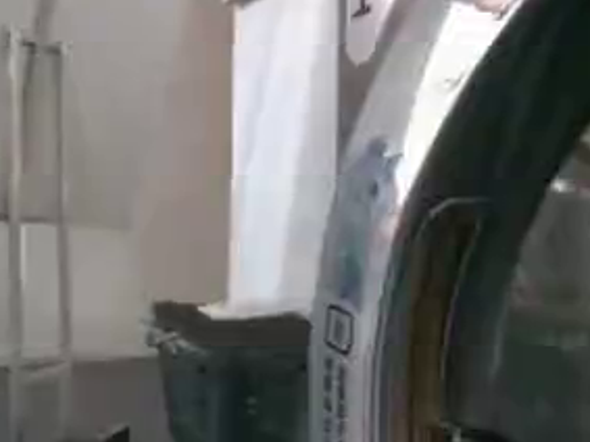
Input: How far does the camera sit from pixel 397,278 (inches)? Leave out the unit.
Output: 13.0
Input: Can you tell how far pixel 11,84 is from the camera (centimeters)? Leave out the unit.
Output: 131.8
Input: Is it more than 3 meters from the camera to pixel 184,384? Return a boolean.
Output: False
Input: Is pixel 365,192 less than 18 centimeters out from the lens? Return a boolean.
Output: False
